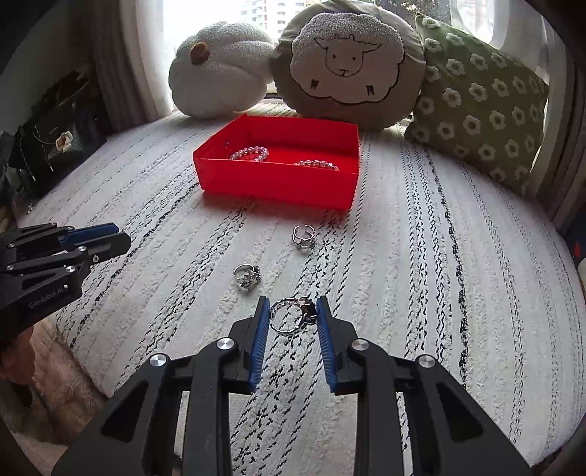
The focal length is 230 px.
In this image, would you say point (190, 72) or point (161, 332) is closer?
point (161, 332)

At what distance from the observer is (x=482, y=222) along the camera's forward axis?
25.4cm

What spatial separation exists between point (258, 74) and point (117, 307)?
1.841 ft

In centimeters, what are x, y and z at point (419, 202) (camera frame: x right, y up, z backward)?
(17.9, 5.7, -27.6)

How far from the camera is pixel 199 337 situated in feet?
0.52

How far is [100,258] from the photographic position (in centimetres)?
11.8

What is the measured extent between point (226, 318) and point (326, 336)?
4.47 inches

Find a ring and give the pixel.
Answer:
(293, 315)

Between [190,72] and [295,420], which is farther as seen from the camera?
[190,72]

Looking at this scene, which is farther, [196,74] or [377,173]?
[196,74]

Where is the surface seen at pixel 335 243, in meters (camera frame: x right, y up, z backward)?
(0.045, 0.000, -0.227)

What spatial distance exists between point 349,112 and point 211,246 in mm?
403

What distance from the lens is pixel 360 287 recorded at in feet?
0.63

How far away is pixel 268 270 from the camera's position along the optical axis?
20.4cm

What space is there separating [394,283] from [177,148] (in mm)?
464

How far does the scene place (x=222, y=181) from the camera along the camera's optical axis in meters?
0.26

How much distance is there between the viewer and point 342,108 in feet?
1.35

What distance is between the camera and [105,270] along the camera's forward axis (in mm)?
199
